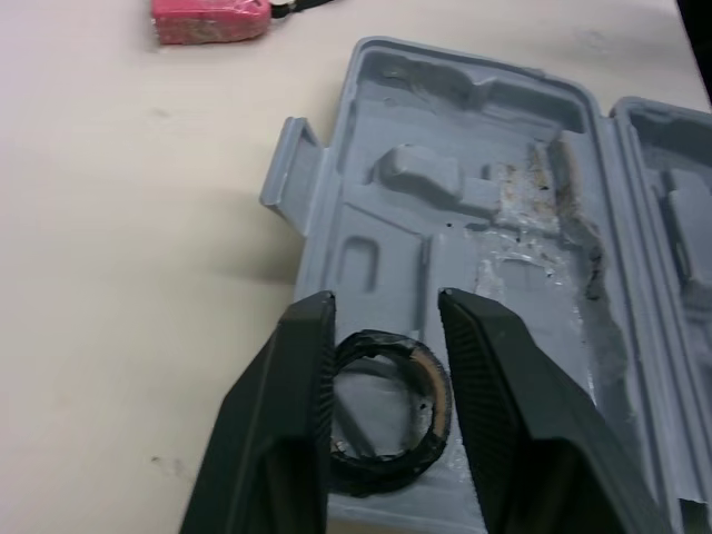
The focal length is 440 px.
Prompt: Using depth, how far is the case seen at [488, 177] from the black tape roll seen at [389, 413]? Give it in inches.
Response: Estimated: 4.5 inches.

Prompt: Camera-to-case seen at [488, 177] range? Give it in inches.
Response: I'd estimate 7.6 inches.

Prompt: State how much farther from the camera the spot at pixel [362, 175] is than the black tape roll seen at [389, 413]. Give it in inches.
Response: Close to 1.9 inches.

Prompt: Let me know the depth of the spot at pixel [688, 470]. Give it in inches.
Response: Its depth is about 5.2 inches.

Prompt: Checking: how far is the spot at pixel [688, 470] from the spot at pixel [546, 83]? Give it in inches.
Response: 6.8 inches

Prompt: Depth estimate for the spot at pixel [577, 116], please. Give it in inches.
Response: Somewhere near 8.2 inches.

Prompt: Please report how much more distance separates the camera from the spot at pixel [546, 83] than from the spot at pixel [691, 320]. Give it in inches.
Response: 1.8 inches more distance.

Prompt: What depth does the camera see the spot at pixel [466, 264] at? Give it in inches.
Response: That's 6.2 inches.

